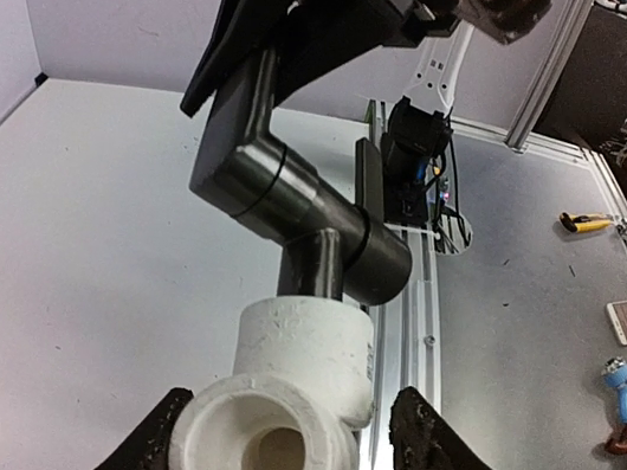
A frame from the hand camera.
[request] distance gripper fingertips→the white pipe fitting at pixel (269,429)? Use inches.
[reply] I'd put it at 0.5 in.
